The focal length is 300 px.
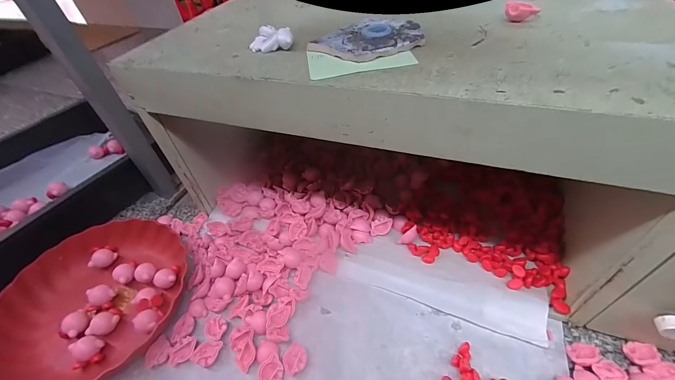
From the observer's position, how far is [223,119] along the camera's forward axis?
341mm

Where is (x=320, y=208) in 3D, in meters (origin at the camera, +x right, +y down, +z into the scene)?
(-0.027, 0.031, 0.487)

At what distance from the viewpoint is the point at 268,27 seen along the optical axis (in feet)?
1.086

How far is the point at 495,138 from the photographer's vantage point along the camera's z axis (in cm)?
23.9

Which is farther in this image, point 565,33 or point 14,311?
point 14,311

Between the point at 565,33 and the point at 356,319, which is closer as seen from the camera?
the point at 565,33

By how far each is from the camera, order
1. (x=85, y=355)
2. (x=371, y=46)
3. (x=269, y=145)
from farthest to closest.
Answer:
1. (x=269, y=145)
2. (x=85, y=355)
3. (x=371, y=46)

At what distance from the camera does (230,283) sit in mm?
432

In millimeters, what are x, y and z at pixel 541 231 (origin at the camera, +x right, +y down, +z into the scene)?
(302, 61, 443)

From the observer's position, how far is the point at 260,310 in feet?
1.336

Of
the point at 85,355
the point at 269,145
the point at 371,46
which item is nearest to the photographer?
the point at 371,46

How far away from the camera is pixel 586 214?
0.397 meters

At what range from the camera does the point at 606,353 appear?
354 millimetres

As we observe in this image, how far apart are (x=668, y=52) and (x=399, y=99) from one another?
22.0 cm

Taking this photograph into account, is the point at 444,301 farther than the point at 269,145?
No

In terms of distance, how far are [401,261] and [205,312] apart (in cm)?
29.3

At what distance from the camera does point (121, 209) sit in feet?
1.935

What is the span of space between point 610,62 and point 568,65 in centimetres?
3.2

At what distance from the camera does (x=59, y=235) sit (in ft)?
1.629

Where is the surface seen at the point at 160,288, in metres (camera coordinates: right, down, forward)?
(-0.265, 0.146, 0.447)

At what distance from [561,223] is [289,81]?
431mm

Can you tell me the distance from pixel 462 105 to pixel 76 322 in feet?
1.803

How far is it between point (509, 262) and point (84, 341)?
0.572 m
